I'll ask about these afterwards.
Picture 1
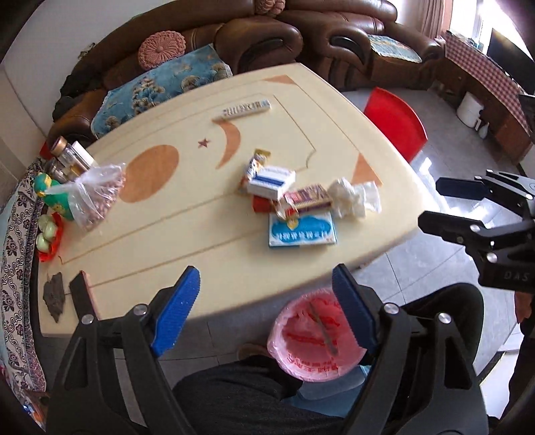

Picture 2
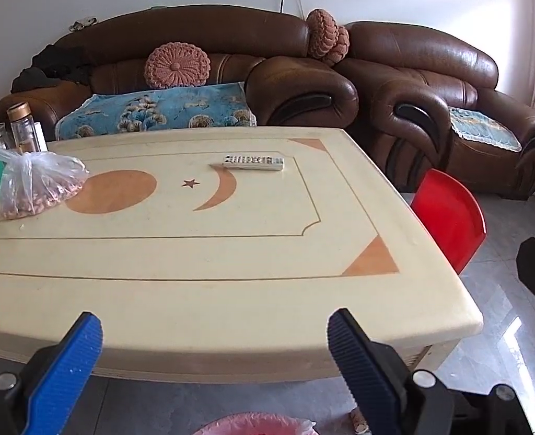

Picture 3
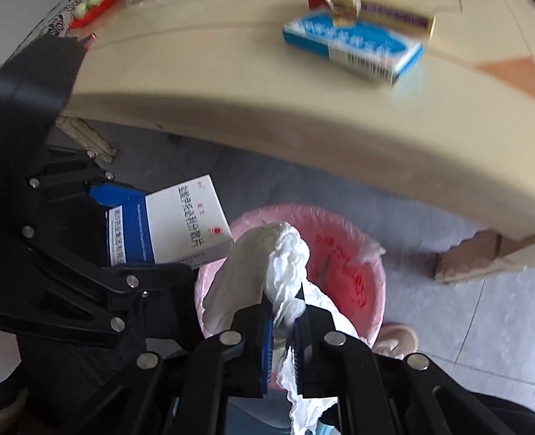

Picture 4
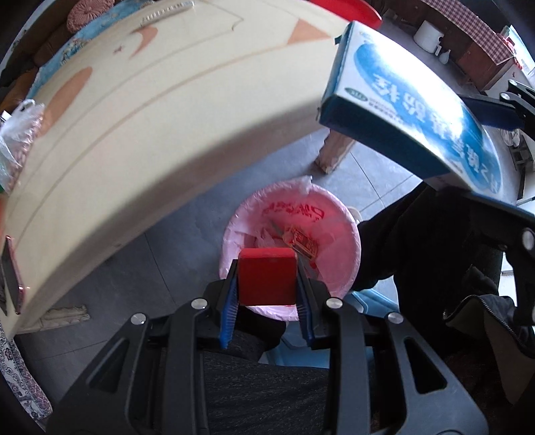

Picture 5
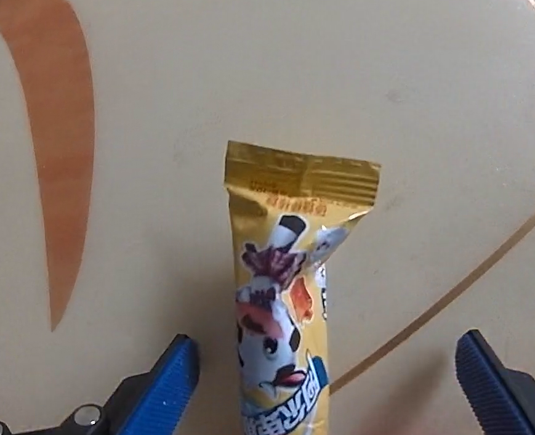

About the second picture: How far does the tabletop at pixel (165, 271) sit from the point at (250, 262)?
The straight-line distance between the point at (250, 262) and the tabletop at pixel (165, 271) is 130 millimeters.

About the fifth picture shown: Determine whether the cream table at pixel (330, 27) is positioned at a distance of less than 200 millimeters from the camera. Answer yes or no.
yes

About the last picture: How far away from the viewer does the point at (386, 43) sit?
The range from the camera to the point at (386, 43) is 115 millimeters.

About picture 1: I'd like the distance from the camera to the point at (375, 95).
The point at (375, 95) is at a depth of 588 millimeters.

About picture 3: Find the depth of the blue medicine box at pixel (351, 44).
The camera sees the blue medicine box at pixel (351, 44) at a depth of 171 millimeters.

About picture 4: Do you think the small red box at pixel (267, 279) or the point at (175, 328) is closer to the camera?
Depth-wise, of the small red box at pixel (267, 279) and the point at (175, 328), the nearer is the point at (175, 328).

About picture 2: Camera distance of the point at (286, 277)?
From where the picture was taken, the point at (286, 277) is about 461 millimeters away.

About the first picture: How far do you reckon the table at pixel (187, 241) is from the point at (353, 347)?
The table at pixel (187, 241) and the point at (353, 347) are 519 millimeters apart.

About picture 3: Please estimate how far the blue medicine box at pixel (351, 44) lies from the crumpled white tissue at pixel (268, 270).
The distance from the blue medicine box at pixel (351, 44) to the crumpled white tissue at pixel (268, 270) is 183 millimeters.

